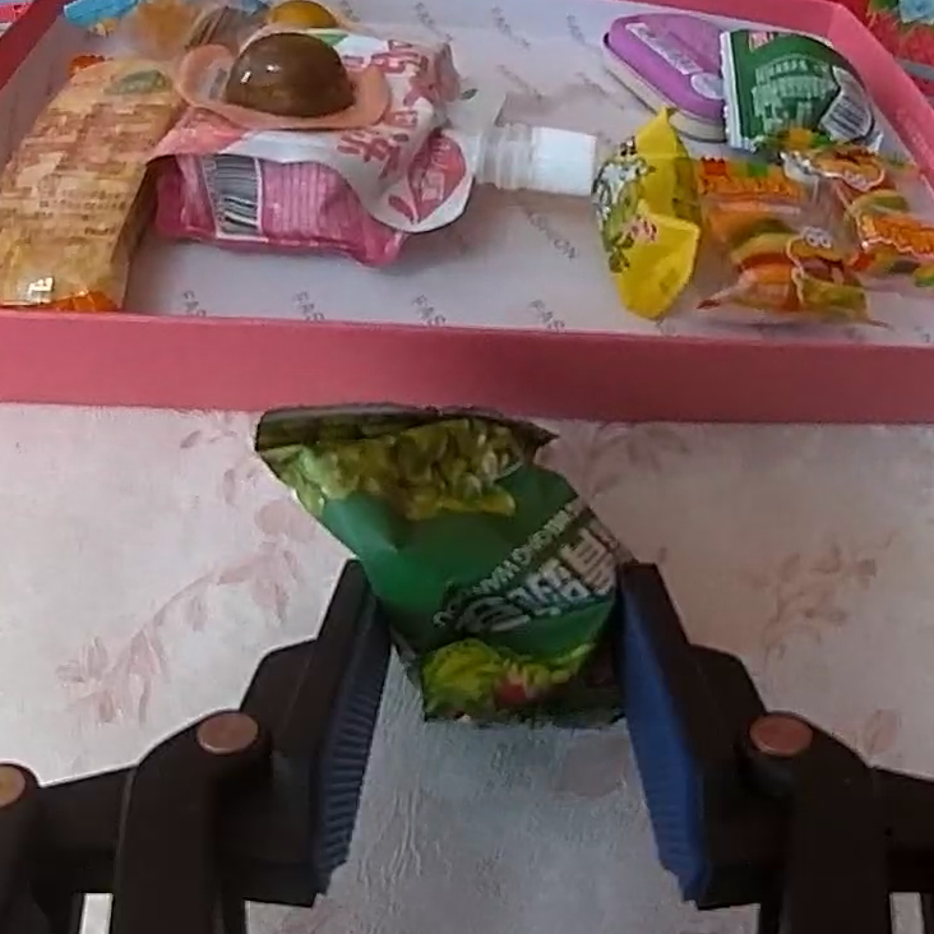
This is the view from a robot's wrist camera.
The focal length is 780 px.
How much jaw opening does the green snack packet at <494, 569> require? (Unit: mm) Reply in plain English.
The width across the green snack packet at <494, 569> works out to 32 millimeters.
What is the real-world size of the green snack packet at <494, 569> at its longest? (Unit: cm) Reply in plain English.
The estimated length of the green snack packet at <494, 569> is 5.5 centimeters.
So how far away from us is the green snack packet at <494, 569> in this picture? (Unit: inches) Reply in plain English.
The camera sees the green snack packet at <494, 569> at a depth of 4.1 inches.
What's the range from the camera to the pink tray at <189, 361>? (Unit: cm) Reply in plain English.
The pink tray at <189, 361> lies at roughly 13.5 centimeters from the camera.
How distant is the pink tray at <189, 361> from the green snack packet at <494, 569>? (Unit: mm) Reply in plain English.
The distance separating the green snack packet at <494, 569> and the pink tray at <189, 361> is roughly 70 millimeters.
